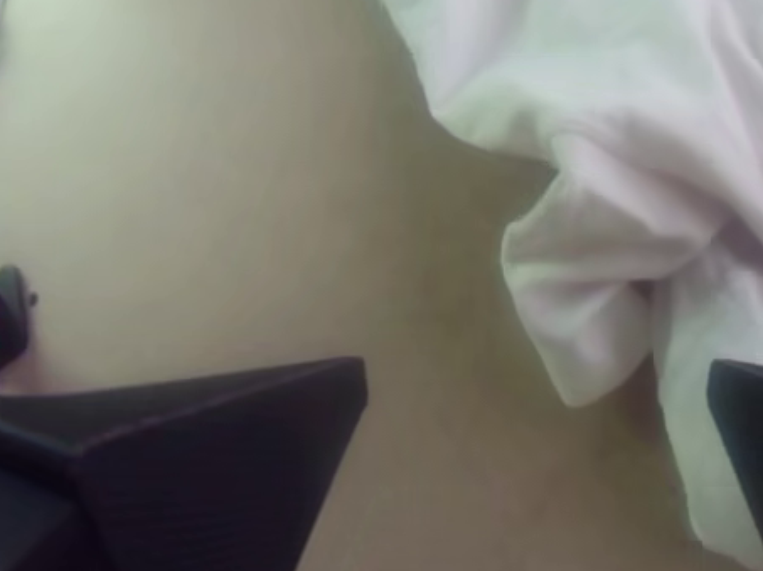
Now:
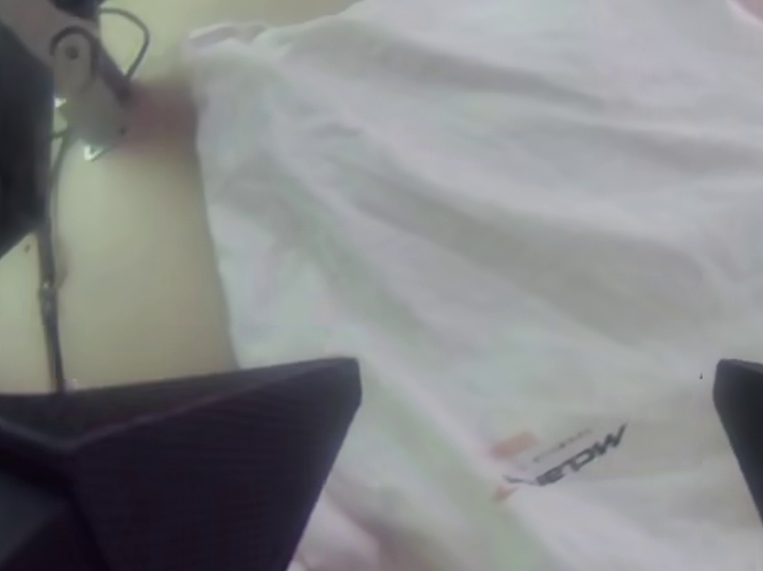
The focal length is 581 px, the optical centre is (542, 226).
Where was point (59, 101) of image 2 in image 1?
out of view
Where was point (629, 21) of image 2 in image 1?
out of view
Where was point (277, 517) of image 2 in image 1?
on the gripper
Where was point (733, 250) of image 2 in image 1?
out of view
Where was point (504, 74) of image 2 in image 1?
out of view
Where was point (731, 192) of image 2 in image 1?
out of view
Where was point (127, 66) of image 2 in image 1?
out of view
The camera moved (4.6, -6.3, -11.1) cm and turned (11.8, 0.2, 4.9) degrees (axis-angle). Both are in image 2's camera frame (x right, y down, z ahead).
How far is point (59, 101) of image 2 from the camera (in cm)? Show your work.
In image 1: out of view, so can't triangulate
Estimated depth ≈ 37.6 cm
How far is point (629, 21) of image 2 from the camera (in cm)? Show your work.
In image 1: out of view, so can't triangulate
Estimated depth ≈ 46.7 cm
